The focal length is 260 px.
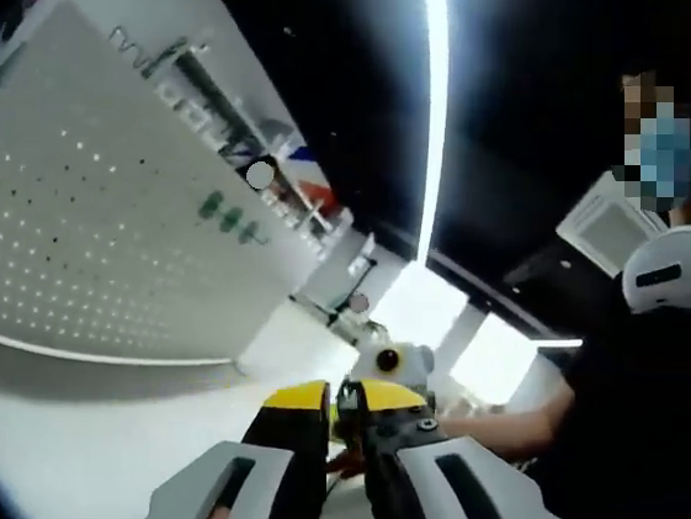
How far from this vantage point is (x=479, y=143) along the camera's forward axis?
2126mm

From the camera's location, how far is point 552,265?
2.745m

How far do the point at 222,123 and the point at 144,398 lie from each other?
3.032 metres

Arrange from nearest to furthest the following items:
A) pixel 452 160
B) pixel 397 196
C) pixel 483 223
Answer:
pixel 452 160
pixel 483 223
pixel 397 196

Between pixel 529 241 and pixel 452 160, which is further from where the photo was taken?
pixel 529 241

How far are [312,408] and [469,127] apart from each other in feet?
8.555

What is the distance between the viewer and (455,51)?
1386mm

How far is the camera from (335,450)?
0.513 m

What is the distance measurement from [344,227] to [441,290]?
8.170ft

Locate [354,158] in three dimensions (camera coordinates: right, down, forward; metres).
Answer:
(0.132, -1.508, 3.720)

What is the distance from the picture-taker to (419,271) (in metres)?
5.609

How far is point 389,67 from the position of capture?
1.911 meters

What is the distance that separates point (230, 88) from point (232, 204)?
286.3 centimetres

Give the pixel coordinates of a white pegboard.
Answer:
(90, 215)

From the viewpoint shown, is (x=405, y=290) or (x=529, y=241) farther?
(x=405, y=290)

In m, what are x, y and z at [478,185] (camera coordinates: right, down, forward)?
(1.530, -0.843, 2.650)

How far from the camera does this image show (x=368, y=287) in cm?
571.5

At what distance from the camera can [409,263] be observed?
18.825 feet
